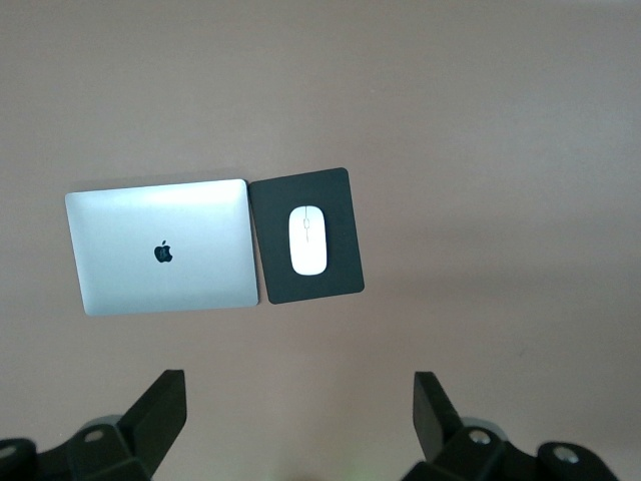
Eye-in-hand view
### I'd like to know the width of the white mouse. No need to be exact.
About 6 cm, judging by the image.

### What's the physical length of the white mouse? No need to be exact.
11 cm, roughly.

### Give me the range from the camera to the closed silver laptop. No need to be exact.
Looks like 65 cm.

